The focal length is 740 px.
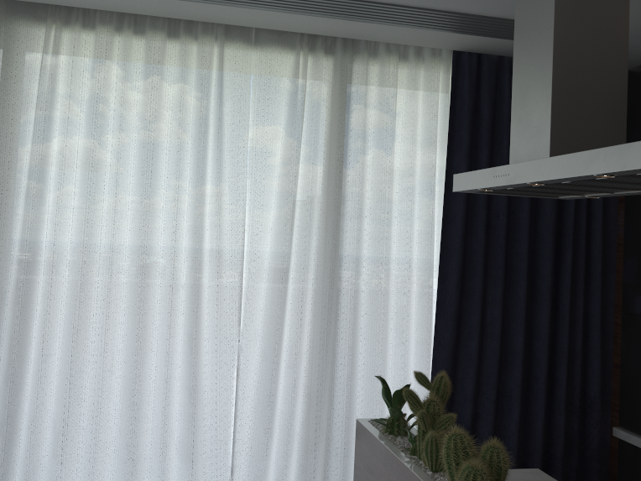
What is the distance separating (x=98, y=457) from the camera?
3.27 metres

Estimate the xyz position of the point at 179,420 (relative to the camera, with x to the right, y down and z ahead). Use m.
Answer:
(-0.63, 0.80, 3.37)

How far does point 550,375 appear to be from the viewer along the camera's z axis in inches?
147

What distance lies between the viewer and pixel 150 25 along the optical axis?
326 cm

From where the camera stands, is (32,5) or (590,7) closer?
(590,7)

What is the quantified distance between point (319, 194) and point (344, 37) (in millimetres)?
743

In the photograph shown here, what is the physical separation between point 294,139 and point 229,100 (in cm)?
35

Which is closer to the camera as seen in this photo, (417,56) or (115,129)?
(115,129)

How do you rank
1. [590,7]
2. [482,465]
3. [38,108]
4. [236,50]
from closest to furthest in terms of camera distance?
[482,465]
[590,7]
[38,108]
[236,50]

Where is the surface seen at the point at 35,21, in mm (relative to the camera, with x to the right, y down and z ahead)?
(-1240, -953, 3192)

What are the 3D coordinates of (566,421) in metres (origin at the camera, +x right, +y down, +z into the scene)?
(1.22, 0.90, 3.73)

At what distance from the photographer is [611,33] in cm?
215

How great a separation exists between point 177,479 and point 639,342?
224cm

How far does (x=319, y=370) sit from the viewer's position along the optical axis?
3.46m

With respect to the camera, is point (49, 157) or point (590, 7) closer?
point (590, 7)

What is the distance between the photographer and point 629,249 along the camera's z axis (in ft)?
12.0

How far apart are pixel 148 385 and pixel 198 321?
0.36 meters

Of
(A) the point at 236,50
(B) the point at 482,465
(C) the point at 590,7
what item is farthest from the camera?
(A) the point at 236,50

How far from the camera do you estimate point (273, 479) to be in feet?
11.4

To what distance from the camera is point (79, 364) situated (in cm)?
324

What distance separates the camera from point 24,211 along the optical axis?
3.17m

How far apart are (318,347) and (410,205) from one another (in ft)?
2.63

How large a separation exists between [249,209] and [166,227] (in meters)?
0.38
